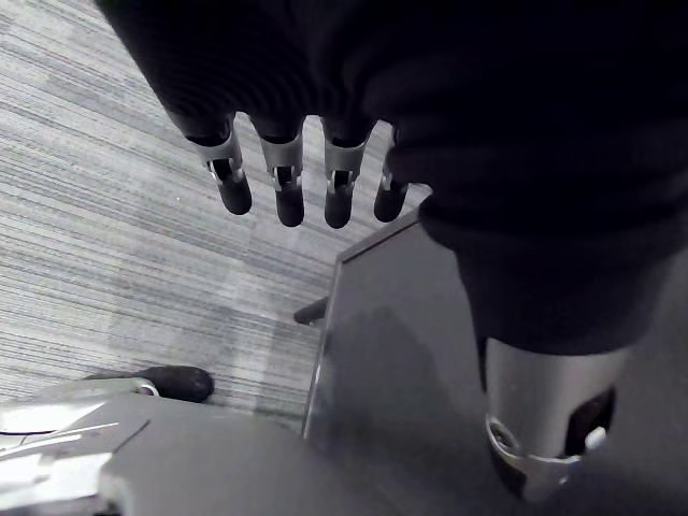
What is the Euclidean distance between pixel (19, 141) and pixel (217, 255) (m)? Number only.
0.335
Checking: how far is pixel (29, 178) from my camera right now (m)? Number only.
0.496
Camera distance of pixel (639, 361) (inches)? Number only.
5.2
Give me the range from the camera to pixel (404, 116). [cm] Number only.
5.6
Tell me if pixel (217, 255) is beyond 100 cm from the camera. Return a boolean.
false
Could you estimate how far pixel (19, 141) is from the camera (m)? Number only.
0.496
